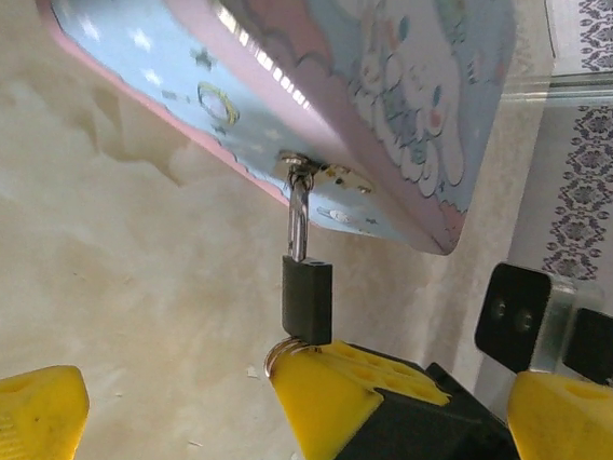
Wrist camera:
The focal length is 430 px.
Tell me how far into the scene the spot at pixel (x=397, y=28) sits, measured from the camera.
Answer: 13.1 cm
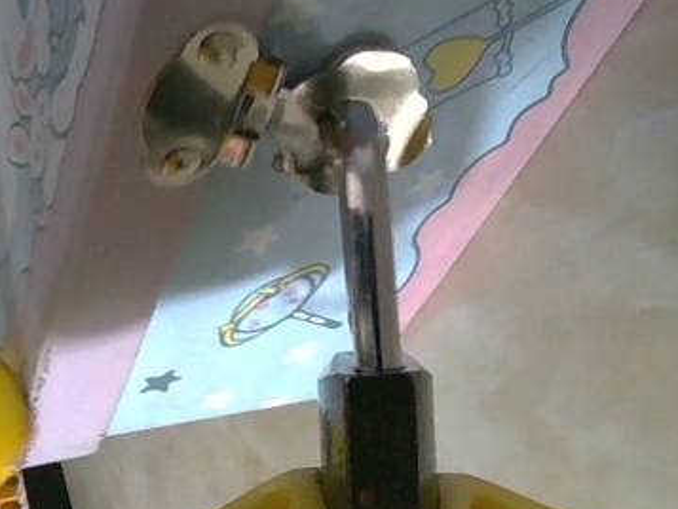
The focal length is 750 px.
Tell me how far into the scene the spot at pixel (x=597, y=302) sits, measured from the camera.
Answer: 11.8 cm
